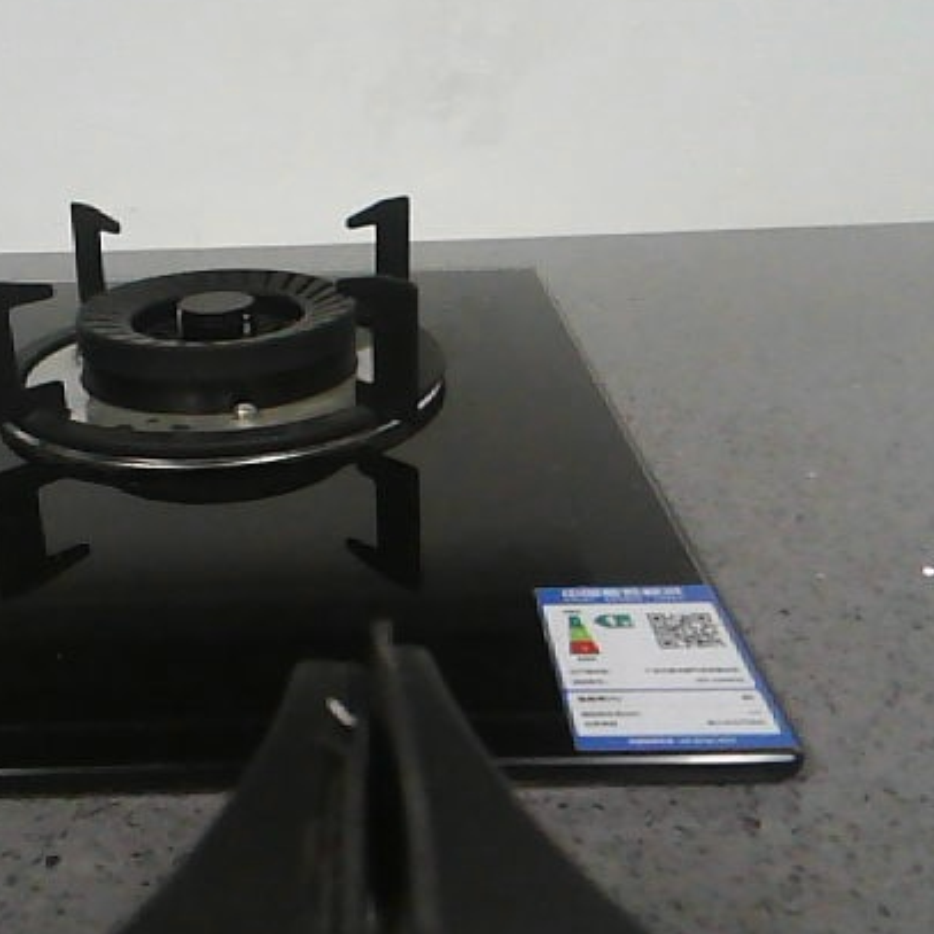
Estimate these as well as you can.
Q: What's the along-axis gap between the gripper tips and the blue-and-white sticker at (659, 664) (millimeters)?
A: approximately 130 millimeters
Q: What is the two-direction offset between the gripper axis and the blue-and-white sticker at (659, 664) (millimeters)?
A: 69 millimeters to the right, then 71 millimeters down
